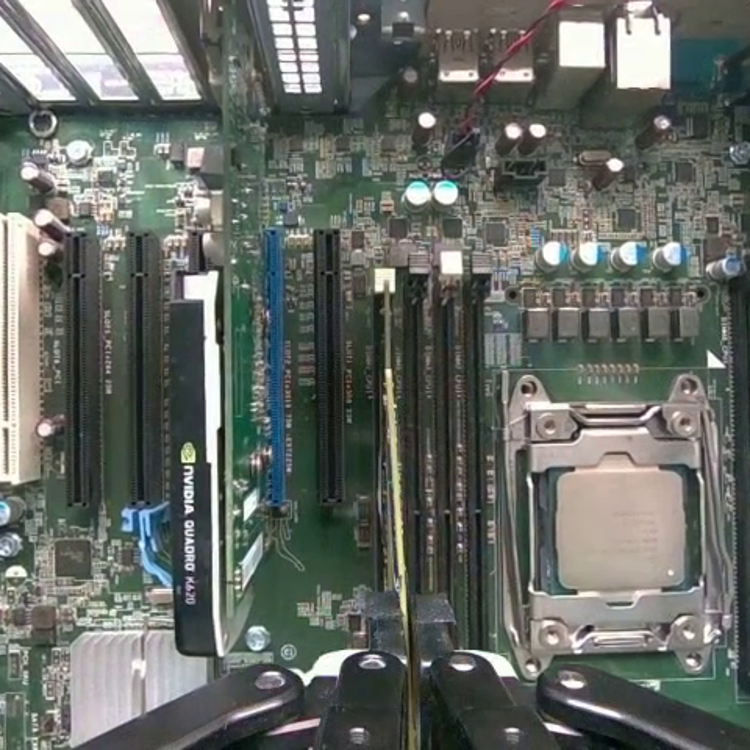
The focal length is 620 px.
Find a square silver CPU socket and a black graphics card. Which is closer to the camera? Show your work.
Square silver CPU socket: pixel (619, 525), depth ~ 20.5 cm
Black graphics card: pixel (197, 467), depth ~ 14.0 cm
Compare the depths: 14.0 < 20.5
Closer to the camera: black graphics card
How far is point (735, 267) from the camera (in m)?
0.206
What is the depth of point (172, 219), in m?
0.210
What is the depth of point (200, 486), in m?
0.140
